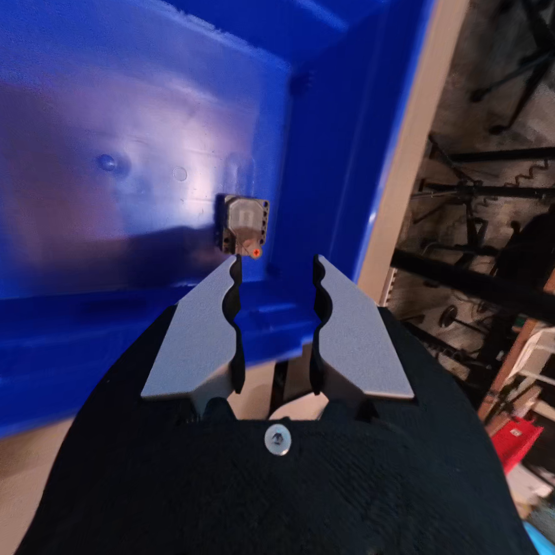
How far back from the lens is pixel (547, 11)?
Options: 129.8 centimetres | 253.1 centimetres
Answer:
129.8 centimetres
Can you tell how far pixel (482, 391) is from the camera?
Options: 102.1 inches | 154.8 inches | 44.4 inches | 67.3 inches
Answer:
44.4 inches
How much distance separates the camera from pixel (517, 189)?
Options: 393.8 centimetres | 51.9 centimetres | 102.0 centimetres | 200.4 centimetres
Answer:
102.0 centimetres
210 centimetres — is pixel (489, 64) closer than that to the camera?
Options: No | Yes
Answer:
Yes
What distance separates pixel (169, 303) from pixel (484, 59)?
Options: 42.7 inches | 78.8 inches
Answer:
78.8 inches
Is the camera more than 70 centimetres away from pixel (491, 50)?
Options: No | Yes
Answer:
Yes
